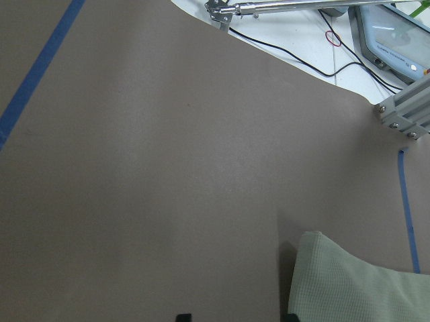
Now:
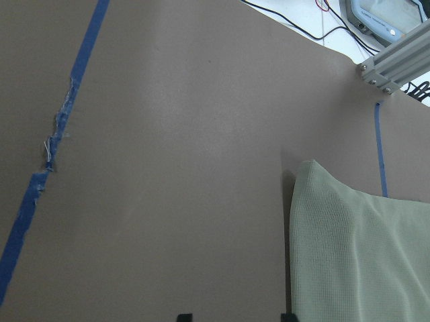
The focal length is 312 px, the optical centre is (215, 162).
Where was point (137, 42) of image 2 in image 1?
[95, 84]
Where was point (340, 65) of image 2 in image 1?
[354, 106]
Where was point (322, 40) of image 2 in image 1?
[334, 77]
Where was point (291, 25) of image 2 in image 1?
[297, 62]
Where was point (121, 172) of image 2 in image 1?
[48, 256]
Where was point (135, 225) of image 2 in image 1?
out of view
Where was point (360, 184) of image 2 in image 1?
[383, 256]
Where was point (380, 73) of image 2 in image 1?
[403, 115]
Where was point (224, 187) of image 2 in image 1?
[195, 271]
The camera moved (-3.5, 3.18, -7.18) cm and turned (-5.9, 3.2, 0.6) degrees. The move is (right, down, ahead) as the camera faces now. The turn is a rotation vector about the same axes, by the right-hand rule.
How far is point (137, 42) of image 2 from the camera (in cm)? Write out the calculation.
Match in image 1: (95, 84)
Lens distortion: small
With the camera's turn undone = (95, 84) rotated by (5.9, -3.2, -0.6) degrees = (69, 48)
Parallax in x = 69 - 137 = -68 px
Pixels from centre = 69 - 215 = -146 px
Depth = (focal length × move right - pixels from centre × move ahead) / parallax = (312 × (-3.5) - (-146) × (-7.18)) / (-68) = (-1092 - 1048.28) / (-68) = -2140.28 / (-68) = 31.5 cm
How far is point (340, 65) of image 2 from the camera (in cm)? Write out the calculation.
Match in image 1: (354, 106)
Lens distortion: small
With the camera's turn undone = (354, 106) rotated by (5.9, -3.2, -0.6) degrees = (336, 72)
Parallax in y = 72 - 65 = 7 px, too small to triangulate
Depth ≈ 46.7 cm
